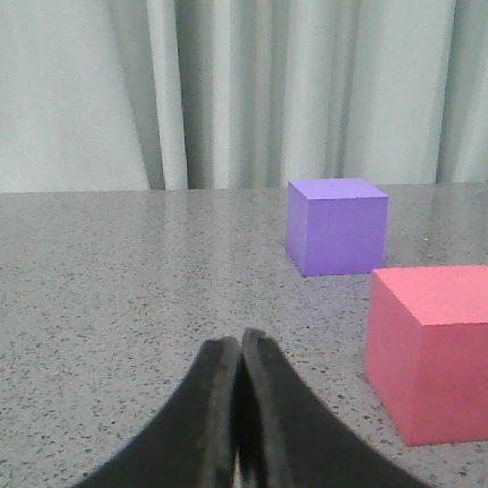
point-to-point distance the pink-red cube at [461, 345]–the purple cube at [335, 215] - 18 centimeters
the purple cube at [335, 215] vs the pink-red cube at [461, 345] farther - the purple cube
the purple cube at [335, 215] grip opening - 8 centimeters
